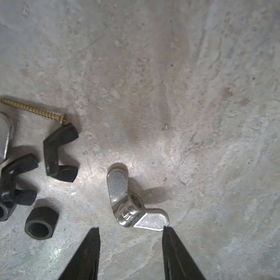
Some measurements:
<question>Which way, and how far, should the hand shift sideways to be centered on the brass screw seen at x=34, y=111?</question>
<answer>Left by 5.6 cm.</answer>
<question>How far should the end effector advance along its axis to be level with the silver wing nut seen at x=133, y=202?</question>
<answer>Roughly 2.6 cm.</answer>
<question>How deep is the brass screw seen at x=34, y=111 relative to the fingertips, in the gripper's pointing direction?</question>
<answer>Roughly 3.6 cm.</answer>
